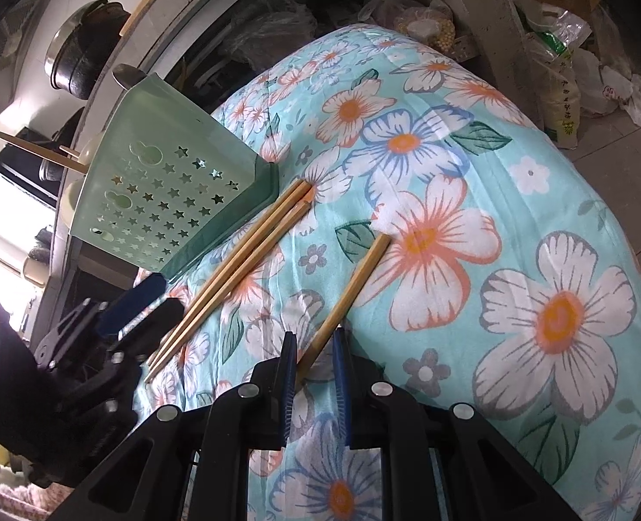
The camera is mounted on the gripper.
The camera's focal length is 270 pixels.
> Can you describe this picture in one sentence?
A black gripper reaches toward a wooden chopstick on a flowery light-blue cloth, with two more sticks and a pale green holder with star-shaped holes nearby.
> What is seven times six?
Forty-two
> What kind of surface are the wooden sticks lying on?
A light-blue floral cloth
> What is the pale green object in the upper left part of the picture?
A utensil holder
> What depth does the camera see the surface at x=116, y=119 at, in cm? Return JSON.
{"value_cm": 12.2}
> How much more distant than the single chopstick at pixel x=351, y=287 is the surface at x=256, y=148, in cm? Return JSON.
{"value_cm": 14.4}
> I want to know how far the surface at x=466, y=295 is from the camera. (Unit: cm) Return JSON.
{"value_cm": 8.8}
